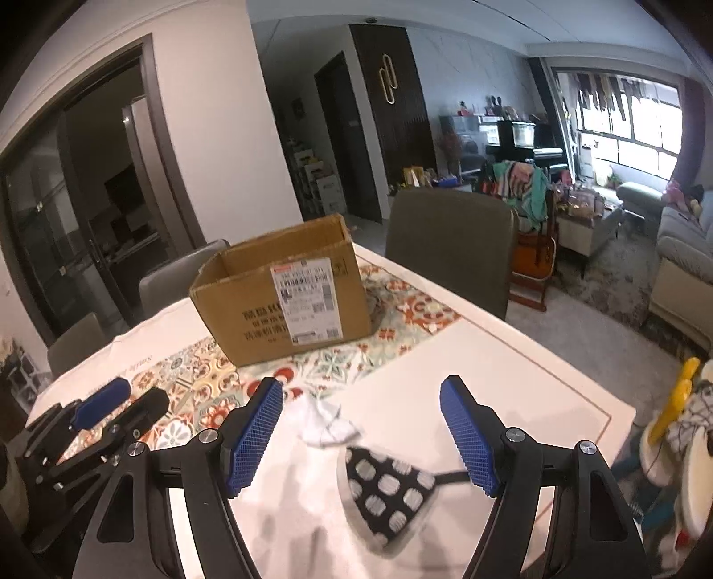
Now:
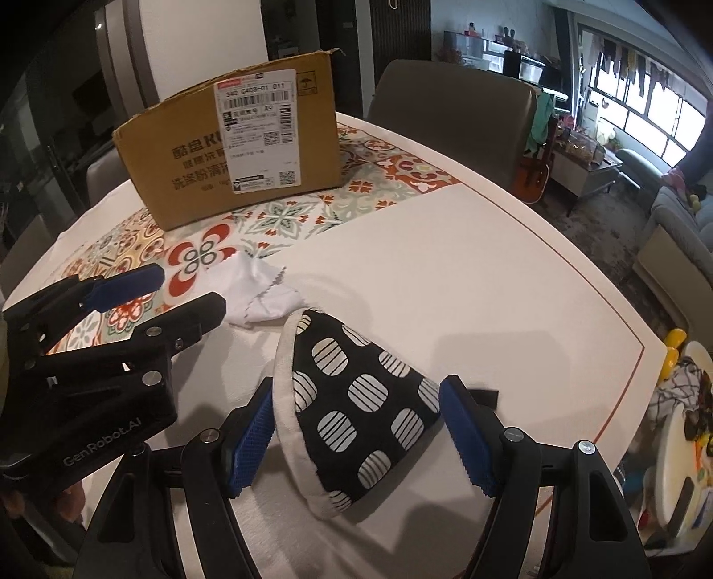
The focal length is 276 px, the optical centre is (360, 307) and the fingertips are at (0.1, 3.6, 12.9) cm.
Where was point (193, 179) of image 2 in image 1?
[261, 334]
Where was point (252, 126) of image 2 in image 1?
[303, 299]
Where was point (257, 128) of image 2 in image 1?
[307, 301]
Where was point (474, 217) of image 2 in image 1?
[471, 351]
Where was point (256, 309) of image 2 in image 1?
[326, 436]
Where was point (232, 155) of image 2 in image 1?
[291, 319]
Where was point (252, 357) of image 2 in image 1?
[326, 466]
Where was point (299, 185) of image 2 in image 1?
[341, 338]
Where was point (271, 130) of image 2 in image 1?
[317, 302]
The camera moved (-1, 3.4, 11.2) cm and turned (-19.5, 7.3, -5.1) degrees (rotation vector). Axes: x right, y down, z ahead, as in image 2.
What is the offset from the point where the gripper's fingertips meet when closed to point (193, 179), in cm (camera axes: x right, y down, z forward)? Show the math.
Same point in image 1: (261, 334)
Lens distortion: too large to triangulate
Estimated depth ≈ 22.1 cm
Right of the camera ≈ -17.0 cm
Down from the camera ≈ -13.0 cm
Offset = (right, down, depth) - fingertips = (-17.0, -13.0, 22.1) - (0.1, 3.6, 12.9) = (-17.1, -16.6, 9.2) cm
Between the fingers? no
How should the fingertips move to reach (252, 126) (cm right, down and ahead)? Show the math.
Same point in image 1: (303, 299)
Lens distortion: too large to triangulate
Estimated depth ≈ 19.5 cm
Right of the camera ≈ -9.8 cm
Down from the camera ≈ -16.4 cm
Offset = (right, down, depth) - fingertips = (-9.8, -16.4, 19.5) - (0.1, 3.6, 12.9) = (-9.9, -20.0, 6.6) cm
Between the fingers? no
